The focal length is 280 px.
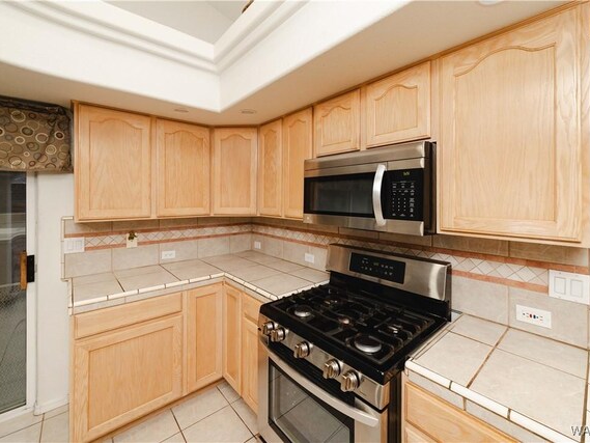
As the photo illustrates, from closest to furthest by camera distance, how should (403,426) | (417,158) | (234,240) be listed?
(403,426), (417,158), (234,240)

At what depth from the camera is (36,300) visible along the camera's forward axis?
1913 mm

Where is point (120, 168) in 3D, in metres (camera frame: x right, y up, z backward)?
(-1.20, 0.36, -1.91)

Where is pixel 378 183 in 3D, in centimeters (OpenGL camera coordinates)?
(39, 18, -127)

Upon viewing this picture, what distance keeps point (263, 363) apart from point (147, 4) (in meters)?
2.69

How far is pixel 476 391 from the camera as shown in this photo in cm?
83

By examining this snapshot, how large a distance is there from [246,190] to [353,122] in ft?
3.83

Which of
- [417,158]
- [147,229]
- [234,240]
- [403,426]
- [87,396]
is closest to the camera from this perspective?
[403,426]

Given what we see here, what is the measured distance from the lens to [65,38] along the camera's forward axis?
1381 millimetres

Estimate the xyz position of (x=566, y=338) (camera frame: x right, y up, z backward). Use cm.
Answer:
(109, -47, -110)

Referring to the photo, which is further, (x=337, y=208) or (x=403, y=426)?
(x=337, y=208)

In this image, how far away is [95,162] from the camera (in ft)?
5.96

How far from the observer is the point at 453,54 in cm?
116

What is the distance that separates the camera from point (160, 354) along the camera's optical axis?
1.82 meters

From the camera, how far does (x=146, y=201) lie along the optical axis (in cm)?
203

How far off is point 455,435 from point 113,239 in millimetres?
2362

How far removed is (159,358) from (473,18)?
2385mm

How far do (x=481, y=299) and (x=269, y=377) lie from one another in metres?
1.15

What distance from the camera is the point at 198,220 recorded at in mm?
2561

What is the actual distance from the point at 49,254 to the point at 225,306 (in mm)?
1270

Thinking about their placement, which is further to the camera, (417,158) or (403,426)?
(417,158)

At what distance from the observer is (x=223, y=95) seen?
1889 millimetres

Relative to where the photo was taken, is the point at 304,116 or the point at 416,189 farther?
the point at 304,116
